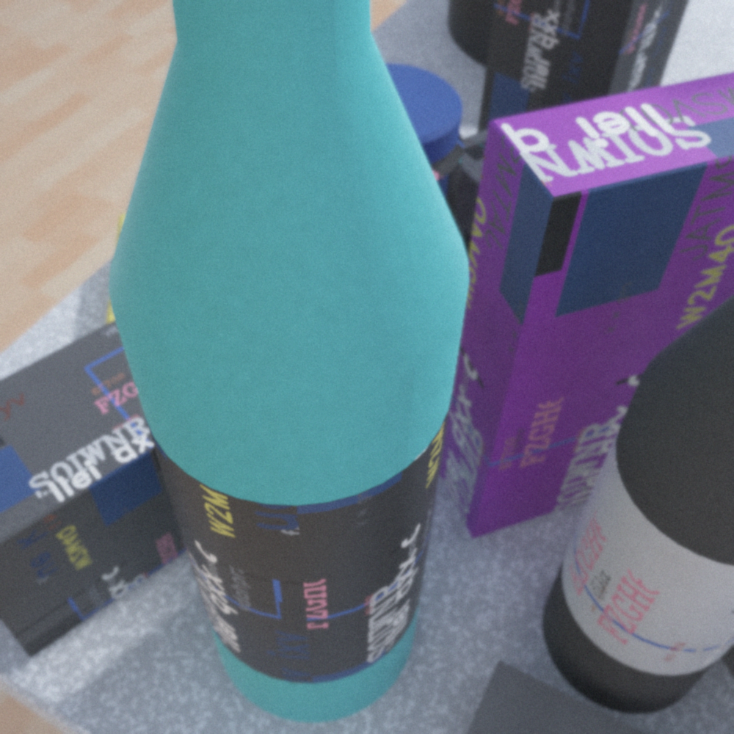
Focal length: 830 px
<question>So how much further back is the spot at column 509, row 110 than the box at pixel column 582, row 285, then?</question>
<answer>Roughly 20.7 cm.</answer>
<question>does the spot at column 108, row 576 sit further than 23 cm away from the lens
True or false?</question>
<answer>True.</answer>
<question>Tell me how far it is between the spot at column 55, row 347 and the box at pixel column 582, row 285.</question>
<answer>Roughly 27.2 cm.</answer>
<question>Distance between the spot at column 544, row 399 and the spot at column 511, row 497 please</question>
<answer>Roughly 6.2 cm.</answer>
<question>depth of the spot at column 48, row 506</question>
<answer>Roughly 26.6 cm.</answer>
<question>Find the depth of the spot at column 420, row 72.</question>
<answer>Roughly 34.8 cm.</answer>
<question>I'd like the distance from the camera to the spot at column 55, row 347.</question>
<answer>Roughly 40.7 cm.</answer>
<question>The spot at column 544, row 399 is how far from the camera?</question>
<answer>Roughly 28.0 cm.</answer>
